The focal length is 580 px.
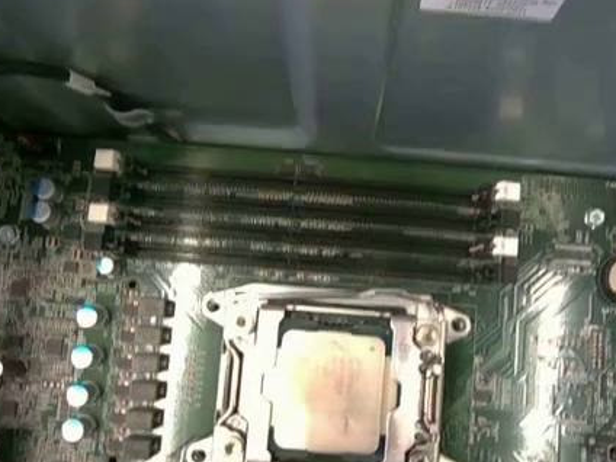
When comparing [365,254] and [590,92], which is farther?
[365,254]

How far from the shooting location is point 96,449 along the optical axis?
21.4cm

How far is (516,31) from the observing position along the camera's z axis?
0.443 feet

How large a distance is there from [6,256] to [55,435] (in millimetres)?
71

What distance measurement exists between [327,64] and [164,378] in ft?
0.425

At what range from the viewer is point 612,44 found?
5.32 inches

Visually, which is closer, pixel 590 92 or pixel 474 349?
pixel 590 92

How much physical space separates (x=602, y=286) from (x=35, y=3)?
0.685ft

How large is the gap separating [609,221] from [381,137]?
98 mm

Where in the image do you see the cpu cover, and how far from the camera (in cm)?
[432,384], 20.7 cm

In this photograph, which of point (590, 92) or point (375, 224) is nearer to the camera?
point (590, 92)

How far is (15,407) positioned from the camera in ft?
0.713

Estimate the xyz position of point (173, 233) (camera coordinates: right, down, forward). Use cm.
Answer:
(-5.1, 0.1, 22.6)

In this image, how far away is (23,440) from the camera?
0.215m

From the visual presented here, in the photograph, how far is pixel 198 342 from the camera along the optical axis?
8.63 inches

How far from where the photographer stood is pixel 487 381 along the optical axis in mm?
212

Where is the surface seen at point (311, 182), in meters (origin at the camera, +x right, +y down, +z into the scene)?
(0.002, -0.019, 0.227)

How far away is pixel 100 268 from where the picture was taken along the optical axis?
0.218 m
